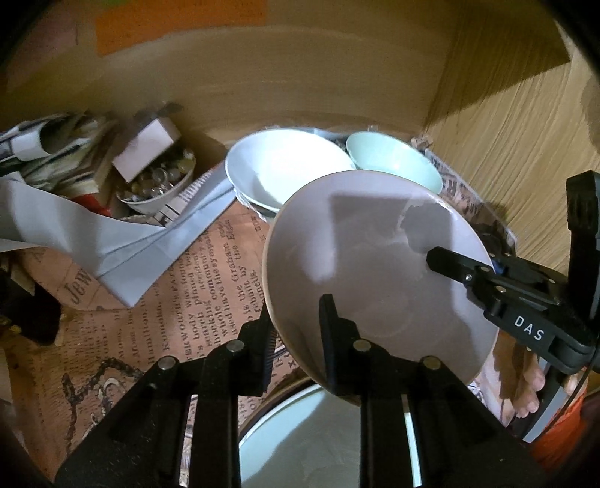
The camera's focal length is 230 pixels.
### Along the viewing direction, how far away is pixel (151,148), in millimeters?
around 190mm

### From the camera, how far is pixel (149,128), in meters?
around 0.177m

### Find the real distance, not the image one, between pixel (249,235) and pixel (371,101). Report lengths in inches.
around 11.2in

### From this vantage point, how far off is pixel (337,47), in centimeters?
around 22.1cm

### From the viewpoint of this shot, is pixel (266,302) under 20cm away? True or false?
true

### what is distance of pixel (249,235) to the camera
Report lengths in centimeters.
around 23.6cm

